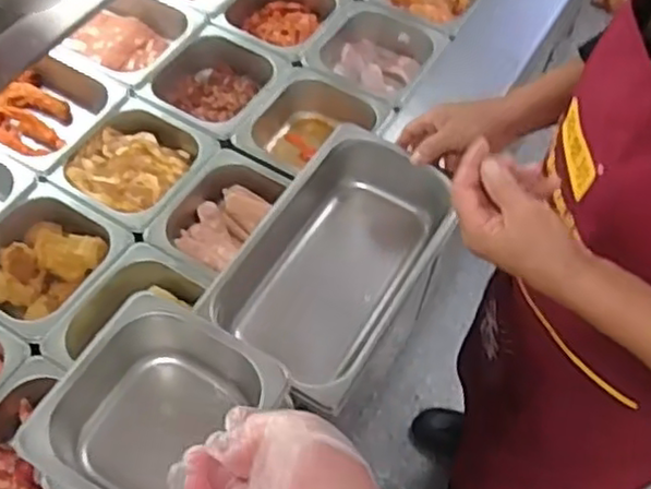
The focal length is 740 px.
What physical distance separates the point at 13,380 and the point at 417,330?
3.641ft

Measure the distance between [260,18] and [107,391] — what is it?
28.70 inches

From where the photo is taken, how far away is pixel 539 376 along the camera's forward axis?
811 millimetres

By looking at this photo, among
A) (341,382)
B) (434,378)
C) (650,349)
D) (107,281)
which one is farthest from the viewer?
(434,378)

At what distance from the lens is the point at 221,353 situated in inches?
26.00

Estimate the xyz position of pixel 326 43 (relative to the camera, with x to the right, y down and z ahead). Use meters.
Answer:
(0.001, -0.300, 1.111)

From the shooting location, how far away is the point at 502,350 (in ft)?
2.842

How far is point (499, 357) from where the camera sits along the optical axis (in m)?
0.875

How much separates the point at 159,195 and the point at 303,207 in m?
0.203

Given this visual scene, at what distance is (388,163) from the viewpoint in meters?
0.867

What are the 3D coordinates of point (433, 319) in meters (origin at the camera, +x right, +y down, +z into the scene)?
(0.248, 0.172, 1.710)

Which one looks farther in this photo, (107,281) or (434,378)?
(434,378)

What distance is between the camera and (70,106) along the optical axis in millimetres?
1052

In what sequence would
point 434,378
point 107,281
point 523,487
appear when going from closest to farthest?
point 107,281 < point 523,487 < point 434,378

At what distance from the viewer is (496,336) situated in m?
0.879

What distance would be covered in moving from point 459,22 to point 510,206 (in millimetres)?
661

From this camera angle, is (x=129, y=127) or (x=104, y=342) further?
(x=129, y=127)

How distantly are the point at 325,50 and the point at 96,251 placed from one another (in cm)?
47.0

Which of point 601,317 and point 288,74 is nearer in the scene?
point 601,317

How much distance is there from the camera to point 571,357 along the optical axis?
755 mm

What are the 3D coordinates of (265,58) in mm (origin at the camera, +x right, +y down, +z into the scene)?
(-88, -270, 1079)

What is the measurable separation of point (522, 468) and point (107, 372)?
53.3 centimetres

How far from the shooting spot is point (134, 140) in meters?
0.966
